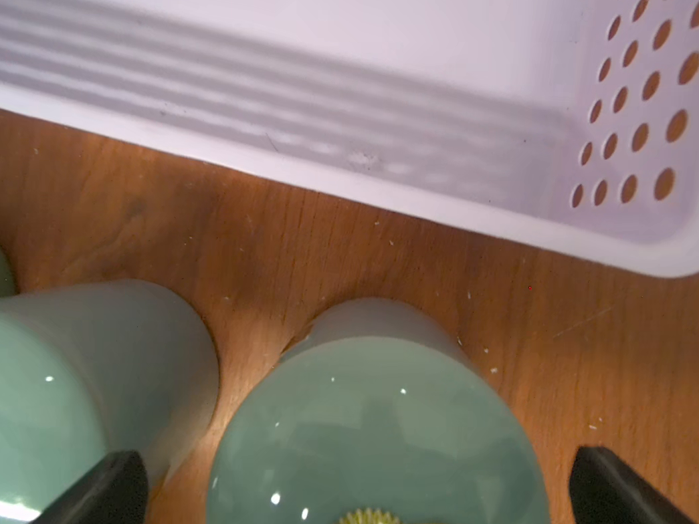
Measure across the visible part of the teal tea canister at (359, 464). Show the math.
Physical size ≈ 7.0 cm
Edge pixels: (213, 464), (537, 464)
Size in pixels = 537 - 213 = 324 px
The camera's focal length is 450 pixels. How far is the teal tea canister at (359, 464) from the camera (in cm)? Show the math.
Depth = focal length · physical size / size in pixels = 450 · 7.0 / 324 = 9.7 cm
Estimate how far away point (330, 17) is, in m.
0.187
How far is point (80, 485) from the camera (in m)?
0.083
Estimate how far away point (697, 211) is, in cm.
10.6
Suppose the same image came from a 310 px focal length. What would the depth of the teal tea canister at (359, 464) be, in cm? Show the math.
Depth = focal length · physical size / size in pixels = 310 · 7.0 / 324 = 6.7 cm
